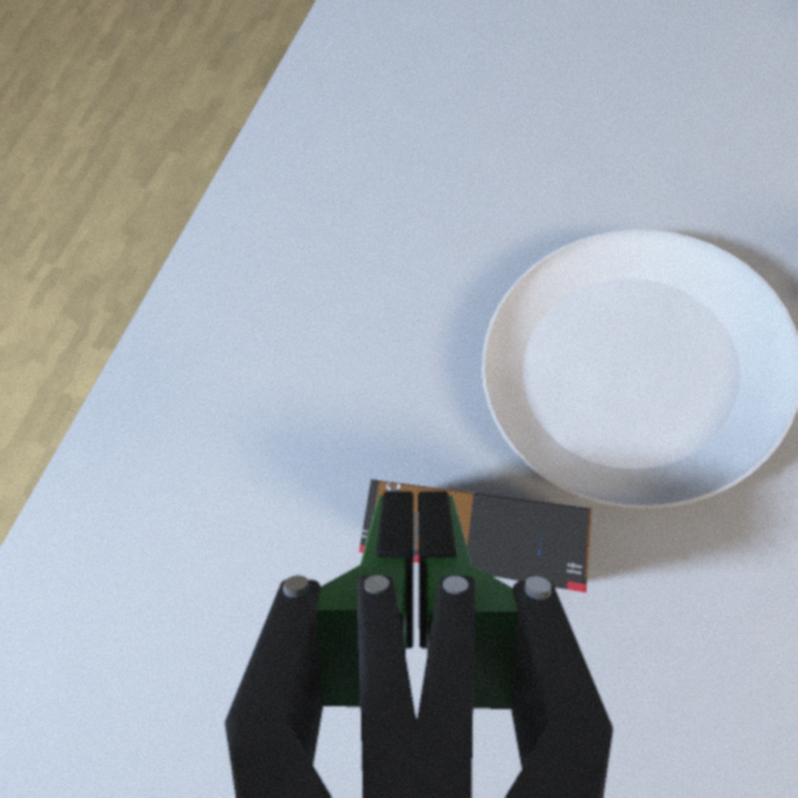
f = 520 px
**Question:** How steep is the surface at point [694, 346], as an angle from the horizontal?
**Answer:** 0 degrees

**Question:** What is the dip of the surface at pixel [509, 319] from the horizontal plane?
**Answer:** 39 degrees

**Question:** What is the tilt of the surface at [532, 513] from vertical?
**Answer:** 90 degrees

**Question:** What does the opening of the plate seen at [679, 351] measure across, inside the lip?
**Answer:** 14cm

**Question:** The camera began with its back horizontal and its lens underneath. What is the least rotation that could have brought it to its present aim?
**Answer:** 23 degrees

